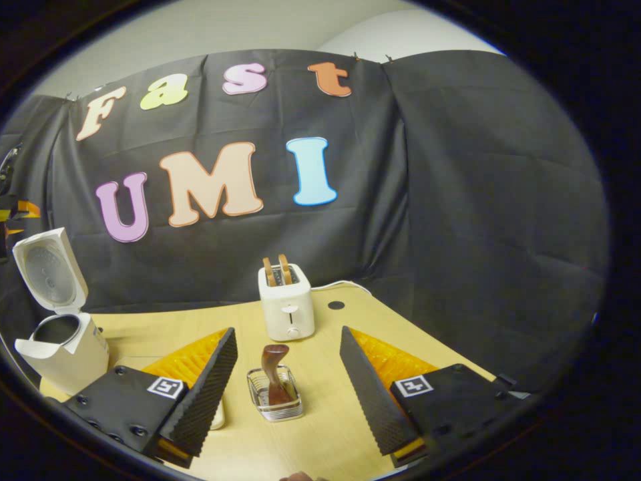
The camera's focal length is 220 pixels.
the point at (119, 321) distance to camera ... 45.4cm
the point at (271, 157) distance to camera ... 75.5cm
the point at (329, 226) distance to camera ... 80.3cm
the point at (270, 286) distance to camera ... 49.5cm
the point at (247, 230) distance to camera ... 74.1cm
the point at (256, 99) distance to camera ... 69.9cm
